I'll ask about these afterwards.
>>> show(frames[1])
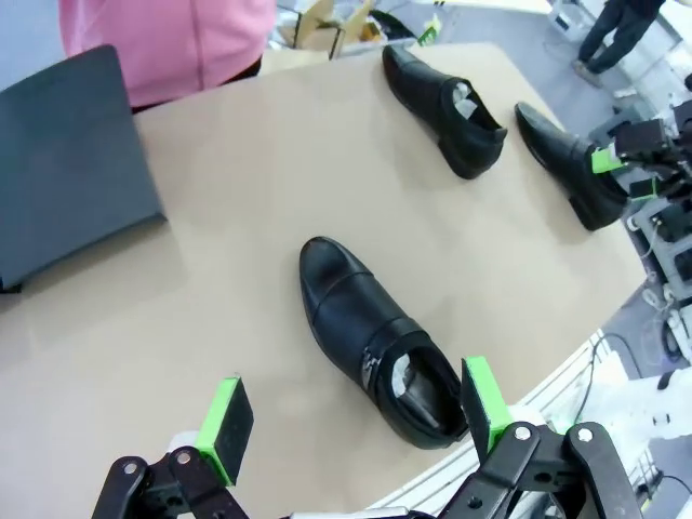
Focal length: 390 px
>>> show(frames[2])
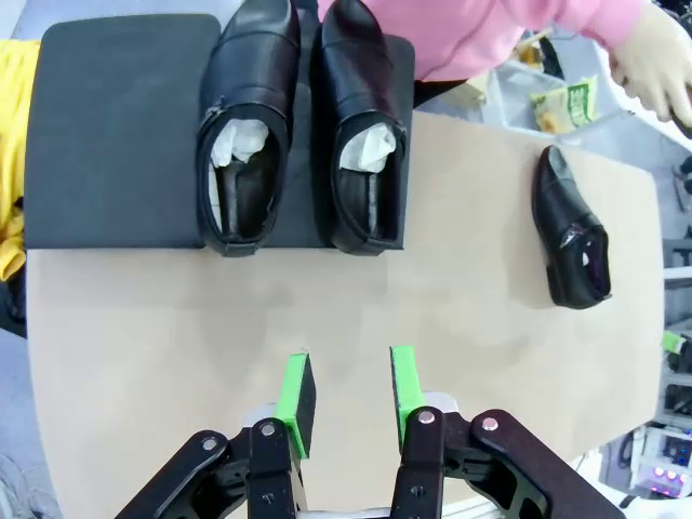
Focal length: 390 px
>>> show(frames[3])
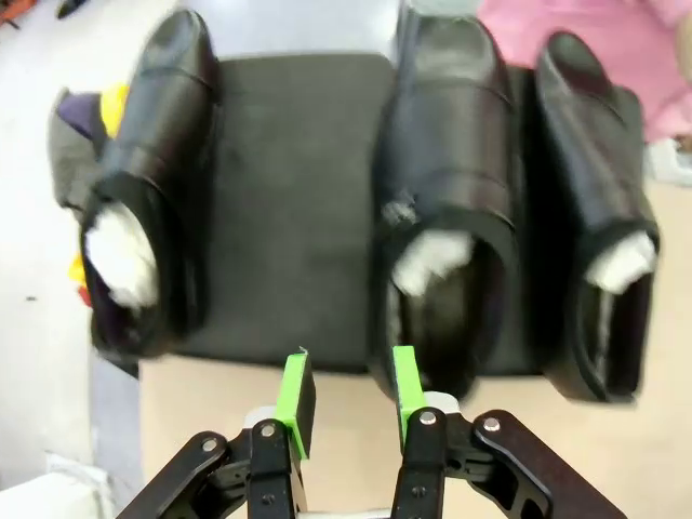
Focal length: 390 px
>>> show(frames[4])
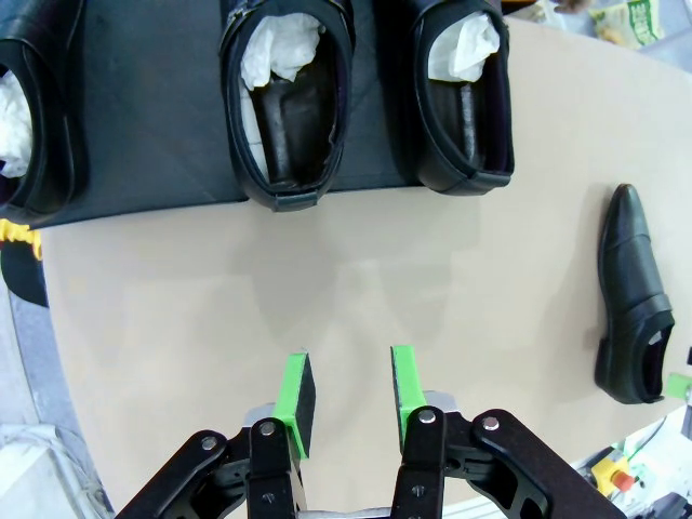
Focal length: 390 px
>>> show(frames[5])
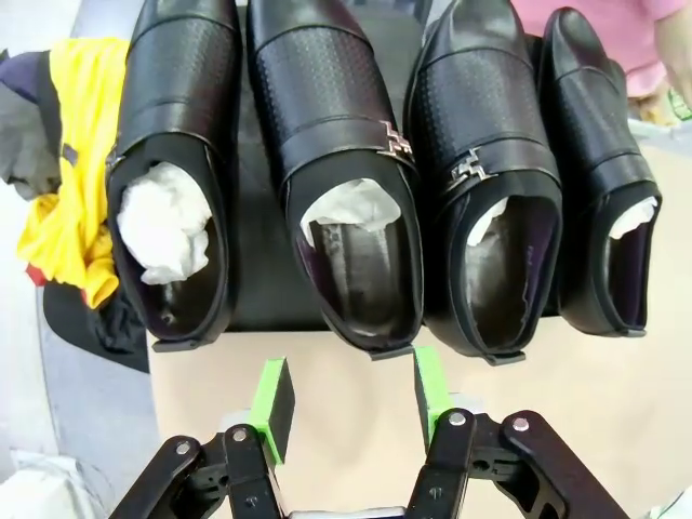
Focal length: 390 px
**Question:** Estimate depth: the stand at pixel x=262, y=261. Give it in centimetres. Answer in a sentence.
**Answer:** Measured from the camera, the stand at pixel x=262, y=261 is 29.2 cm away.

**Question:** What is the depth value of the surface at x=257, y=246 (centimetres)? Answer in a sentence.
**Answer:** The estimated depth of the surface at x=257, y=246 from the camera is 28.8 cm.

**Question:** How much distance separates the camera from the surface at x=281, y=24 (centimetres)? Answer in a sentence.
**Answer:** The range from the camera to the surface at x=281, y=24 is 20.7 cm.

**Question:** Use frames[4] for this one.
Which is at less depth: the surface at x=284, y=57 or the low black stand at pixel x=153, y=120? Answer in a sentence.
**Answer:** The surface at x=284, y=57 and the low black stand at pixel x=153, y=120 differ in depth, and the closer of them is the surface at x=284, y=57.

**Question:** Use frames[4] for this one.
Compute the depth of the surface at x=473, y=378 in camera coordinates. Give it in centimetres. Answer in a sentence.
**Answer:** Measured from the camera, the surface at x=473, y=378 is 41.1 cm away.

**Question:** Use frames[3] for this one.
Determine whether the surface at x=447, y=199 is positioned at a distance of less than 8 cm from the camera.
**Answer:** No.

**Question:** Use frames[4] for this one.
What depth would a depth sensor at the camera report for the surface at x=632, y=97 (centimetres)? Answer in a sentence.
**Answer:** The distance from the camera to the surface at x=632, y=97 comes out to 41.4 cm.

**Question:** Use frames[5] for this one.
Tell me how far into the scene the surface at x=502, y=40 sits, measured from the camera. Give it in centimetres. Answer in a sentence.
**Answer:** Judging by eye, the surface at x=502, y=40 is 23.1 cm from the camera.

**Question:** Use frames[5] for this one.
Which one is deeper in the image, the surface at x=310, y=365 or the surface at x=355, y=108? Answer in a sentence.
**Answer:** Between the surface at x=310, y=365 and the surface at x=355, y=108, the one that lies farther from the camera is the surface at x=310, y=365.

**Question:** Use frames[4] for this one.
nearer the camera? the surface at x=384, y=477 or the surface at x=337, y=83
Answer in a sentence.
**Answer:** Between the surface at x=384, y=477 and the surface at x=337, y=83, the one closer to the camera is the surface at x=337, y=83.

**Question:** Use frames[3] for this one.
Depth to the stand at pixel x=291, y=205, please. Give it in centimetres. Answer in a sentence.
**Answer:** The distance from the camera to the stand at pixel x=291, y=205 comes out to 28.6 cm.

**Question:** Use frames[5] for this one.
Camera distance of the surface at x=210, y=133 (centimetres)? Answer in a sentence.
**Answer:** The surface at x=210, y=133 appears at a camera distance of 19.3 cm.

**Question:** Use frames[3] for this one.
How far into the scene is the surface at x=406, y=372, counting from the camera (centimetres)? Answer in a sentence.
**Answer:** Seen from the camera, the surface at x=406, y=372 lies at a depth of 12.8 cm.

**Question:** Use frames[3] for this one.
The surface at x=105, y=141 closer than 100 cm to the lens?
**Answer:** Yes.

